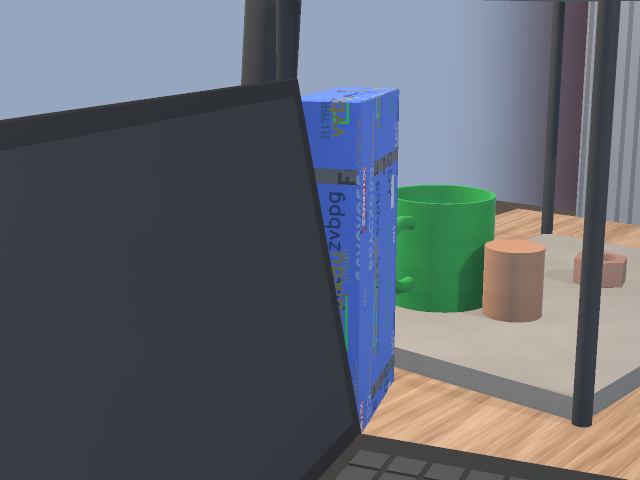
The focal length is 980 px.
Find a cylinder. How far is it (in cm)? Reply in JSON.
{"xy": [513, 280], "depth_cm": 68.4}
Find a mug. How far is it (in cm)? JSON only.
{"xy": [442, 246], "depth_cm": 70.2}
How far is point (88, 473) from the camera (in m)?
0.31
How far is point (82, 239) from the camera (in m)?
0.32
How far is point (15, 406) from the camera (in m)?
0.28
